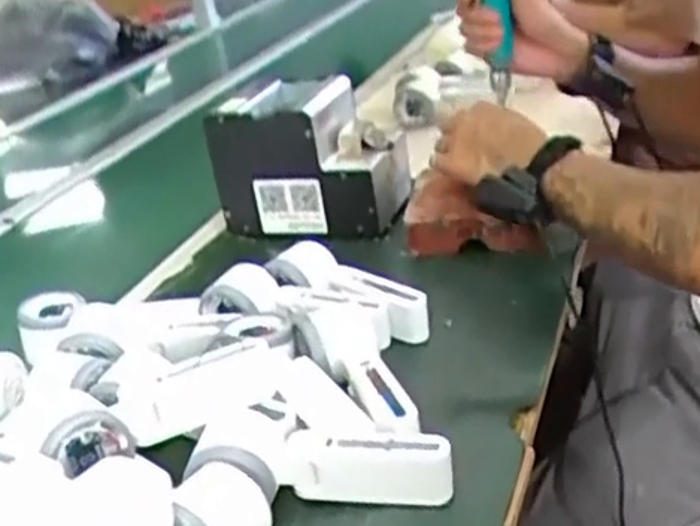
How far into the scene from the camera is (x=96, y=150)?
2502 millimetres

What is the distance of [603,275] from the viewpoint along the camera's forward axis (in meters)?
0.95

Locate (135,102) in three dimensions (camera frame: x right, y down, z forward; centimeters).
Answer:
(-56.6, -42.3, 235.7)

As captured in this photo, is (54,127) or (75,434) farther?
(54,127)

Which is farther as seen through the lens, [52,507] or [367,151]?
[367,151]

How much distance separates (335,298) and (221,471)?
0.768 feet

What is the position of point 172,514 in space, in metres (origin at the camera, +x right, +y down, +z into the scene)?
(-0.103, 0.145, 0.516)

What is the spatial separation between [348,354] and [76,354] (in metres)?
0.22

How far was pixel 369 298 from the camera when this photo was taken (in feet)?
2.44

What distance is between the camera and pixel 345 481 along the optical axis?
0.57m

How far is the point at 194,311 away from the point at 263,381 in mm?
166

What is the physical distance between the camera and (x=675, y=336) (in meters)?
0.88

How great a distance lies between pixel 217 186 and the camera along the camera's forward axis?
102.1 centimetres

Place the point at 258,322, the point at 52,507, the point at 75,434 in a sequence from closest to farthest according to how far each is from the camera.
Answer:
1. the point at 52,507
2. the point at 75,434
3. the point at 258,322

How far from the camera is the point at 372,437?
57.2 centimetres

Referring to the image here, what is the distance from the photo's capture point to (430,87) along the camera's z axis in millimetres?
1389

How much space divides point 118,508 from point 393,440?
0.556 ft

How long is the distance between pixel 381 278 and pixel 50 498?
1.146 feet

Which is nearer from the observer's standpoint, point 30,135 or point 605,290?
point 605,290

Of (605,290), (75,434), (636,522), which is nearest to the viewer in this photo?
(75,434)

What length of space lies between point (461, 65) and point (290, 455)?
3.331 feet

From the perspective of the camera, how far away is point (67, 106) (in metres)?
2.40

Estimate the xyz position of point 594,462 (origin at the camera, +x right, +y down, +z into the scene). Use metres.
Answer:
(0.231, 0.188, 0.831)
